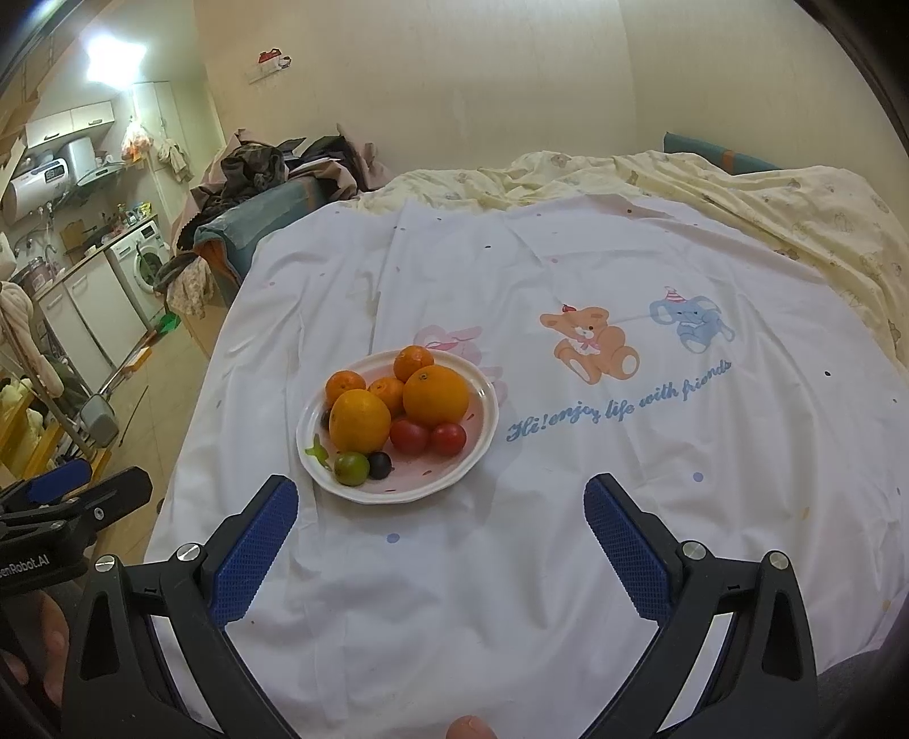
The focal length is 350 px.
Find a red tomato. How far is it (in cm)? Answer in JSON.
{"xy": [449, 437], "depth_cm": 30.3}
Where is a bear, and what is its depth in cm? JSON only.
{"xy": [591, 350], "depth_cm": 37.0}
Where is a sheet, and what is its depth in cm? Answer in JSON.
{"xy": [645, 342], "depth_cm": 36.0}
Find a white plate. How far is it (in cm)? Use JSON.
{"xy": [415, 478], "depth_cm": 30.1}
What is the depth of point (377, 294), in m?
0.491
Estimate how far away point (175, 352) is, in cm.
169.5
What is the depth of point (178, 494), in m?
0.272
